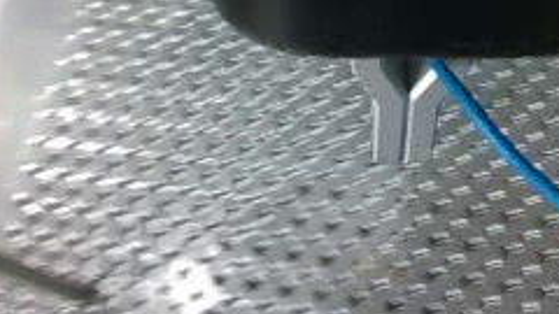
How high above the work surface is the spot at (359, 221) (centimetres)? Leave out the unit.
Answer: 0.0
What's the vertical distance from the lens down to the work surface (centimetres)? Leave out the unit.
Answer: 39.8
